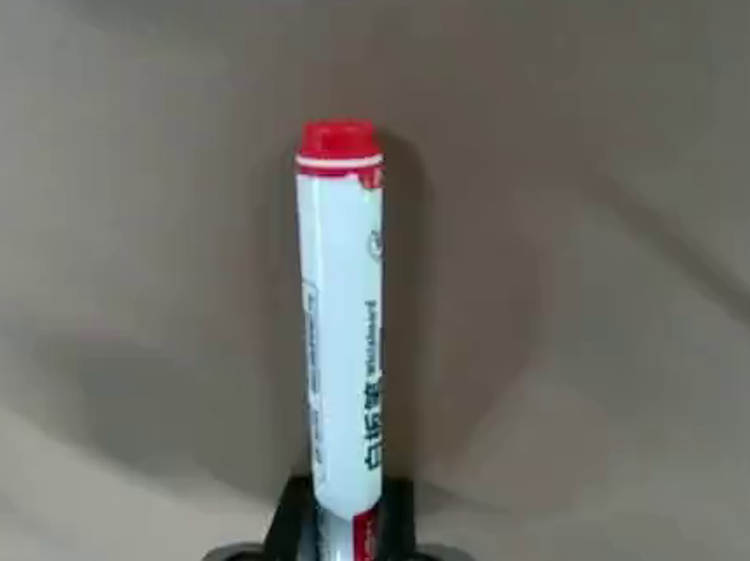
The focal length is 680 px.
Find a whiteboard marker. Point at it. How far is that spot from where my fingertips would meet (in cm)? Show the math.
Where the fingertips would meet: pixel (352, 514), depth: about 15.6 cm
Whiteboard marker: pixel (340, 155), depth: about 10.6 cm
Forward = object depth - fingertip depth = 10.6 - 15.6 = -5.0 cm
Right of the fingertips: about 0.1 cm
Down from the fingertips: about -7.3 cm
Straight-line distance = sqrt(forward^2 + right^2 + down^2) = sqrt((-5.0)^2 + 0.1^2 + (-7.3)^2) = 8.8 cm
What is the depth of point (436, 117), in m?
0.12
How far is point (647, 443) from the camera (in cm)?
14.5
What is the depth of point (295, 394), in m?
0.14
